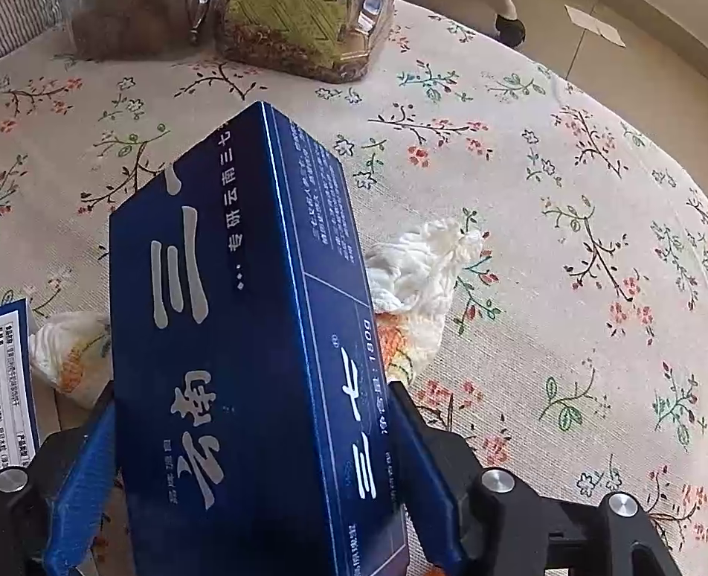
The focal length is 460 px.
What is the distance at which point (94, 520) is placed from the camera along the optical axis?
0.074 m

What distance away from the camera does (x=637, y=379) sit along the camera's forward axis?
0.171 metres

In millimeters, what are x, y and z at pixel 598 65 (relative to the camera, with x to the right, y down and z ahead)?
(577, -478, 841)

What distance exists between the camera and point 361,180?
0.632ft

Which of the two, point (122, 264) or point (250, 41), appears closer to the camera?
point (122, 264)

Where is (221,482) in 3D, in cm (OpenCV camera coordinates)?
(-2.4, 3.7, 7.9)

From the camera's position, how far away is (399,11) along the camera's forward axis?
28.4 cm

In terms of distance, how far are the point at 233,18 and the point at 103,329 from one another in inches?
7.23

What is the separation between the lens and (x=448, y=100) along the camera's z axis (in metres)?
0.234

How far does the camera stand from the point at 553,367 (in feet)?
0.547

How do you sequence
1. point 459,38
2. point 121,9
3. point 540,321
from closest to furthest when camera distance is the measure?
point 540,321 → point 121,9 → point 459,38

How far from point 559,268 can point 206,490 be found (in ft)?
0.556

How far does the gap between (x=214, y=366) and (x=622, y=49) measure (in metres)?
1.301

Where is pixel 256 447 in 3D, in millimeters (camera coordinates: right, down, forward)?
(-17, 29, 78)

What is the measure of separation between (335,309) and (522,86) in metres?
0.233

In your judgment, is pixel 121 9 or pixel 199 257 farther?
pixel 121 9

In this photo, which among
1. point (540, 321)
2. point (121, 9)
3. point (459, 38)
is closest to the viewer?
point (540, 321)

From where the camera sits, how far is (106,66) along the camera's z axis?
0.214 metres

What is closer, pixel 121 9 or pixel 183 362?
pixel 183 362

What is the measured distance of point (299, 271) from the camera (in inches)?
3.36

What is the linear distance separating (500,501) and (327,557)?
3.2cm

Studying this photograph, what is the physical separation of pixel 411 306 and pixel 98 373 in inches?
3.78

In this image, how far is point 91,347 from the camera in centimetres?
12.0
